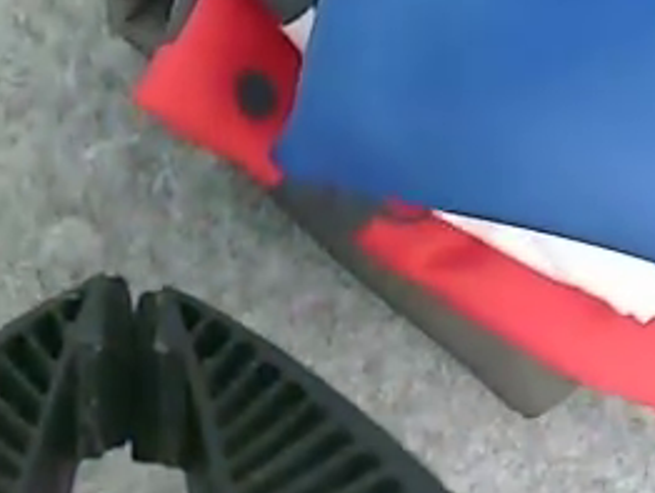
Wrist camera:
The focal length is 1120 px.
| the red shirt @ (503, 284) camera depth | 0.221m |
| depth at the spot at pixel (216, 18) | 0.198m |
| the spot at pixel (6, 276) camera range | 0.218m |
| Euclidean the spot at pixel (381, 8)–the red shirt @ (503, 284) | 0.065m |
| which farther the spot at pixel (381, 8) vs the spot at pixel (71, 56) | the spot at pixel (71, 56) |
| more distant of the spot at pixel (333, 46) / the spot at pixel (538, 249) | the spot at pixel (538, 249) |
